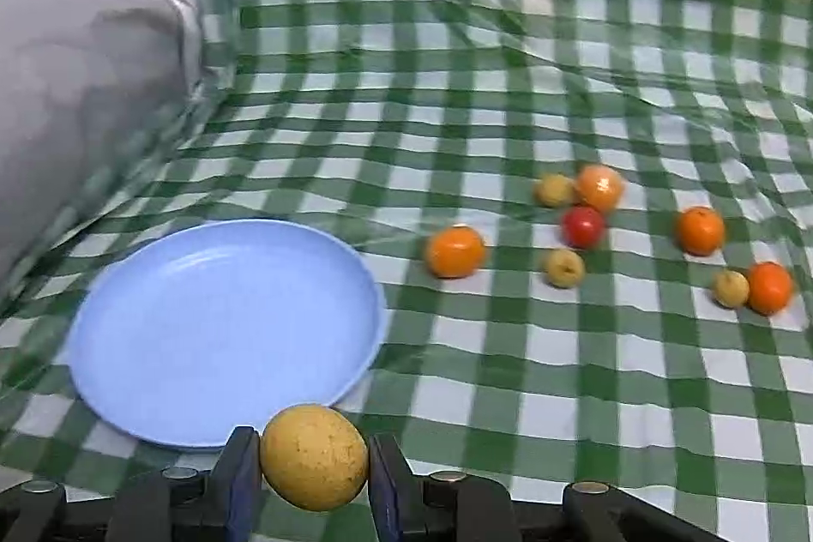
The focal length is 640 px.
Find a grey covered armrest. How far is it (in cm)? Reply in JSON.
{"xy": [70, 56], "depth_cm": 49.8}
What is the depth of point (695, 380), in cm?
33.8
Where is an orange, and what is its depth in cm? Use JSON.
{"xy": [456, 253], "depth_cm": 42.7}
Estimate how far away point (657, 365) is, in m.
0.352
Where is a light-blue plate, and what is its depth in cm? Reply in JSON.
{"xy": [227, 322], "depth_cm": 41.3}
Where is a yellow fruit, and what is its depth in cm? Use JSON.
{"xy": [313, 458], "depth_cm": 13.4}
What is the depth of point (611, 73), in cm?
58.5
